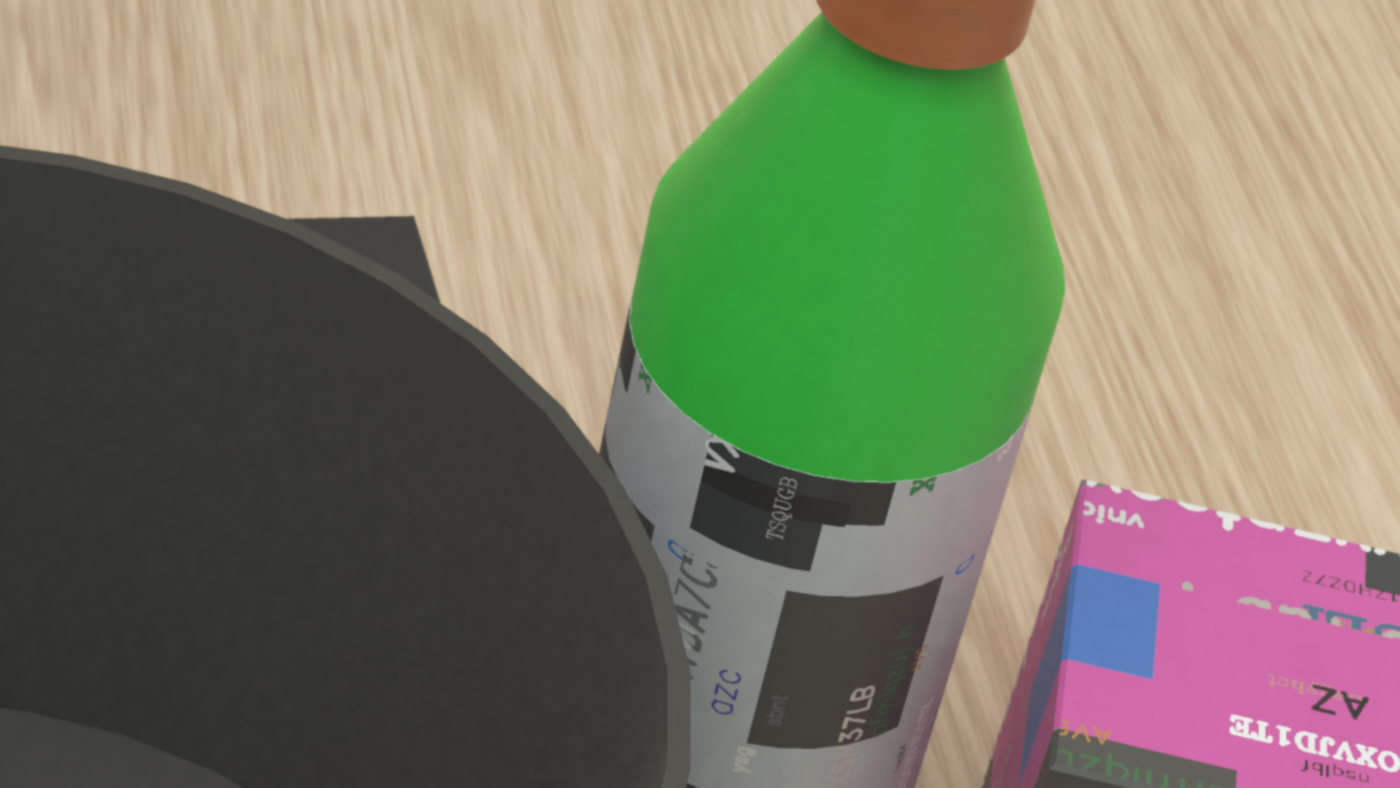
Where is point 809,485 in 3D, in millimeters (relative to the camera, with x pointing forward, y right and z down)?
(501, 15, 13)

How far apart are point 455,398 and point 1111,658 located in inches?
4.27

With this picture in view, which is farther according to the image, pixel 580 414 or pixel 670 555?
pixel 580 414

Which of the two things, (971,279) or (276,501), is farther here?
(276,501)

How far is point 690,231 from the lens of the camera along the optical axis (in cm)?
49.7

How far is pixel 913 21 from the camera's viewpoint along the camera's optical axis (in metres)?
0.469

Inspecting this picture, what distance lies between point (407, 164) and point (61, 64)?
7.4 centimetres

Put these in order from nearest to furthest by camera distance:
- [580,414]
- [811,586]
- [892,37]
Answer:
[892,37] < [811,586] < [580,414]

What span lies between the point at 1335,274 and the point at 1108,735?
0.812 feet

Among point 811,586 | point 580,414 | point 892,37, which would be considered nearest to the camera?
point 892,37

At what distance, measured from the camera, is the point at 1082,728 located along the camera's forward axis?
52.2cm

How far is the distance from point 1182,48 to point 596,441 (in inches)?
8.15

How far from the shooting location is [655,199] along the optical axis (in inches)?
20.09

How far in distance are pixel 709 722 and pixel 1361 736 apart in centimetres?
9.8

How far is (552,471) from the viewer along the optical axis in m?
0.493

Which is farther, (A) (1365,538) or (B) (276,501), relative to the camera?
(A) (1365,538)

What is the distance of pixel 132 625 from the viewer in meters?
0.567

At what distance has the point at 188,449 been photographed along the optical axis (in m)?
0.542

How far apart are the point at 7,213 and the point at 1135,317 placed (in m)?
0.279

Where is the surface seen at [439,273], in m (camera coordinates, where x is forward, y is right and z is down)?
(0.694, -0.051, -0.024)

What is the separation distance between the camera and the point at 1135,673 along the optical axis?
533mm

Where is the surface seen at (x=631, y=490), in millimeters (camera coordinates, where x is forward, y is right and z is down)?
(523, -10, 14)

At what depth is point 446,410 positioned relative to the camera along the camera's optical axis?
509mm
